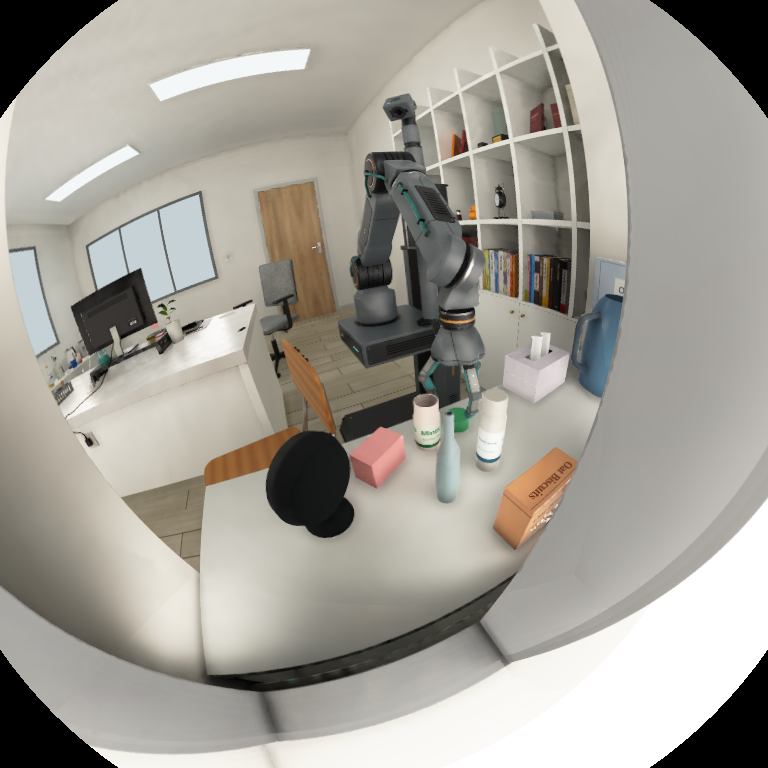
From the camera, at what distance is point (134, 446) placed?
3.017ft

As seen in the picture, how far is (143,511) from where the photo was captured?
1119mm

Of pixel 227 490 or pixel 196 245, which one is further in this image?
pixel 196 245

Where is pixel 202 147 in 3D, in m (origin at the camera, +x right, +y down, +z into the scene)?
(-2.202, -2.869, 2.031)

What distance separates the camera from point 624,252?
0.53 metres

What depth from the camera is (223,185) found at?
2.65m

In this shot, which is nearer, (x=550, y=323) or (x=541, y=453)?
(x=541, y=453)

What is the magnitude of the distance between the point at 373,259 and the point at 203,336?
102.9 centimetres

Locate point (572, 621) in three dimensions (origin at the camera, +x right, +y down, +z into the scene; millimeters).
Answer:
(126, 159, 109)

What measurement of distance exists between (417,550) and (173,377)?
101.3 centimetres

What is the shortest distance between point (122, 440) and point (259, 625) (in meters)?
1.22

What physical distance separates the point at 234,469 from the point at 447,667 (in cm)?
81.6

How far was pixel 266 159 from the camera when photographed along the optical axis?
2.70 meters

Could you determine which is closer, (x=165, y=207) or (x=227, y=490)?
(x=227, y=490)

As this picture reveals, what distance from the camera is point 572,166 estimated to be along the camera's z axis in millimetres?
642

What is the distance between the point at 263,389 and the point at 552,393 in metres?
1.12

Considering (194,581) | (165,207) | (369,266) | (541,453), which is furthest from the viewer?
(165,207)

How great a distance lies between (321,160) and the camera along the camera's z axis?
298.1 cm

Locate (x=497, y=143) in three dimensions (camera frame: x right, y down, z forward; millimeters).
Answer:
(520, -1103, 882)

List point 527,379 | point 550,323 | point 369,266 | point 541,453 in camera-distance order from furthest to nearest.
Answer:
point 550,323, point 369,266, point 527,379, point 541,453

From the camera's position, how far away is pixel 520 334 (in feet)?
4.17

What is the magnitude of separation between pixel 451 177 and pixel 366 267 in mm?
1126

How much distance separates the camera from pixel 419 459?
1.620 feet
